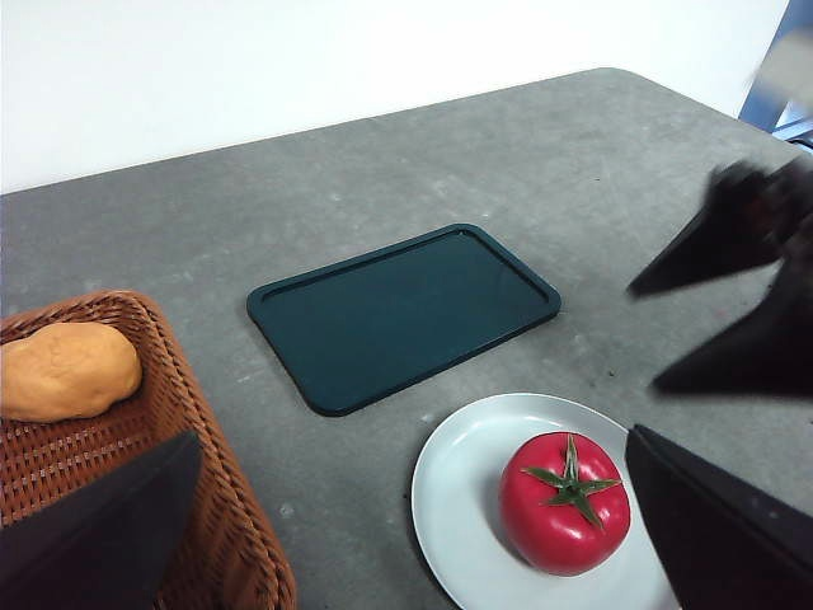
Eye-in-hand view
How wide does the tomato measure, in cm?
8.0 cm

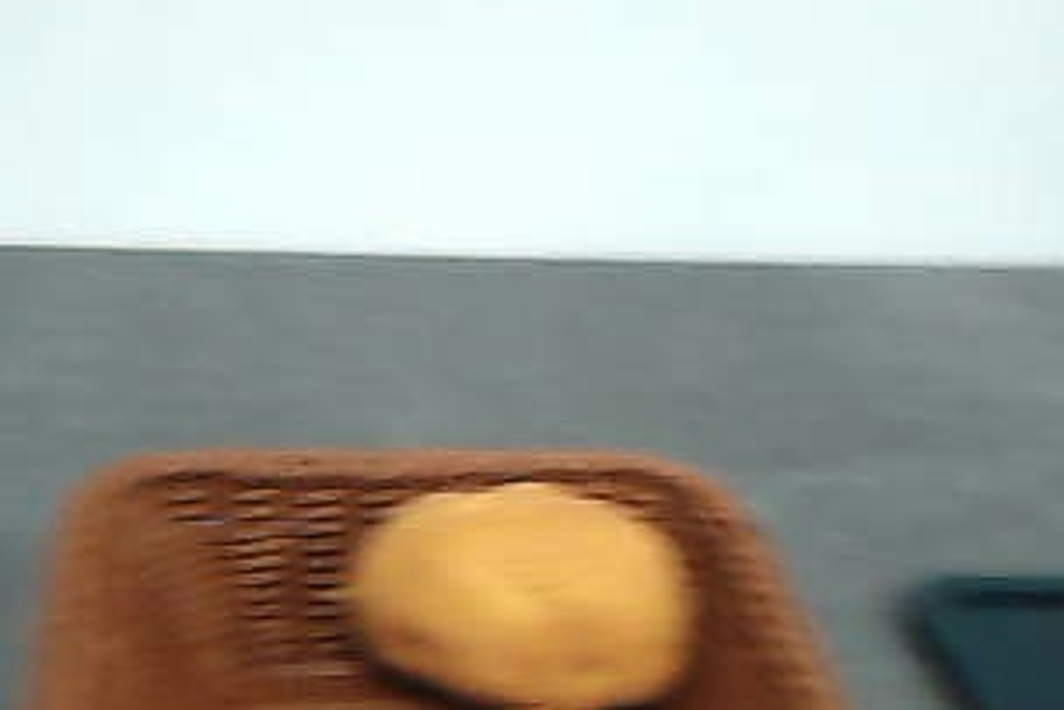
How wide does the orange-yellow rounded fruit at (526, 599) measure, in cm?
6.3 cm

